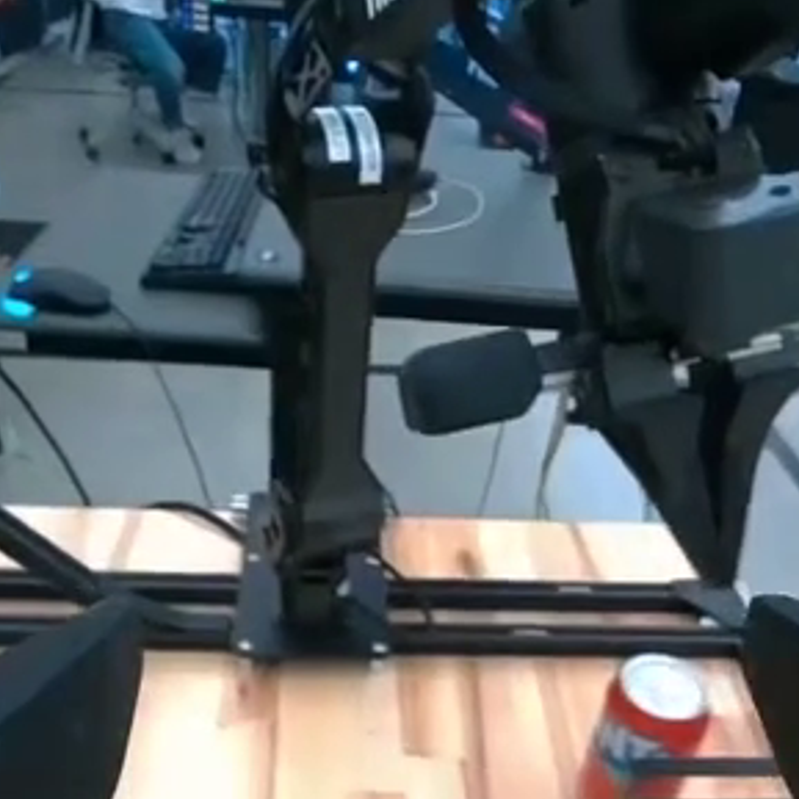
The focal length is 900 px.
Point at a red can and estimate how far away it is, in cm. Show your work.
Pixel: (656, 703)
Edge pixels: (594, 728), (681, 757)
Span in pixels = sqrt((681 - 594)^2 + (757 - 728)^2) = 92 px
True span ≈ 5.5 cm
Depth = focal length * true span / span in pixels = 900 * 5.5 / 92 = 53.8 cm
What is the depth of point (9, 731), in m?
0.07
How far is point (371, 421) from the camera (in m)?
2.56
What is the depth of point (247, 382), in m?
2.72
